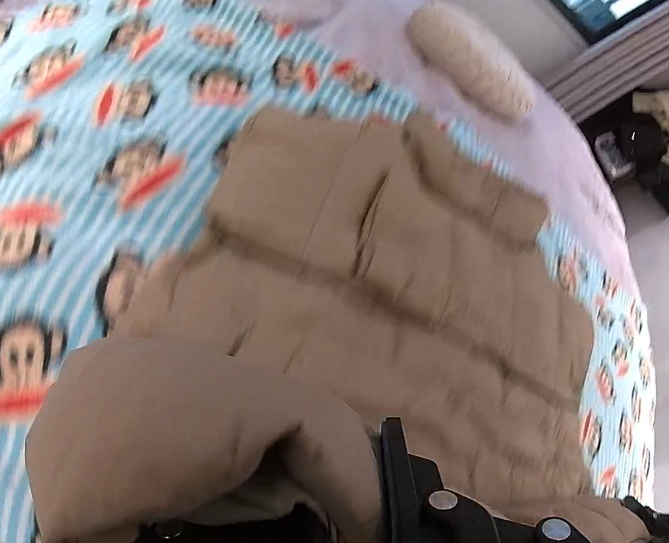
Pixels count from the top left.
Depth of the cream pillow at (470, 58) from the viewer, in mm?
Depth: 628 mm.
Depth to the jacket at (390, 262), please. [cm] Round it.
I'd say 33 cm.
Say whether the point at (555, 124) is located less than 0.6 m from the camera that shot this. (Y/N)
N
